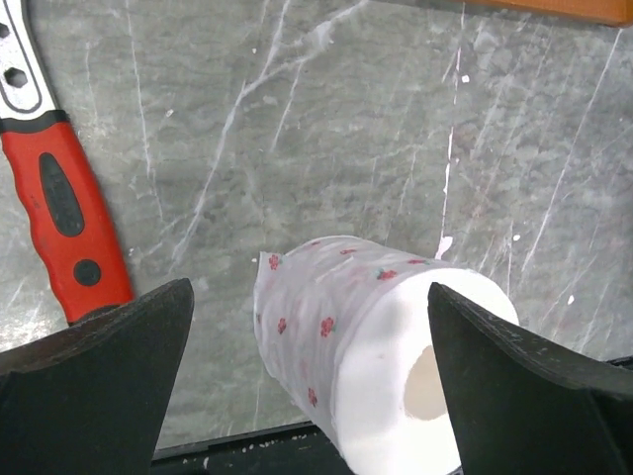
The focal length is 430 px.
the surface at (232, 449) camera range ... 11 in
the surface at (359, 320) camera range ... 7 in
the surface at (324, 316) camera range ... 8 in
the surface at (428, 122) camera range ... 12 in
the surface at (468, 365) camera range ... 4 in
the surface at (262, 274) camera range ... 11 in
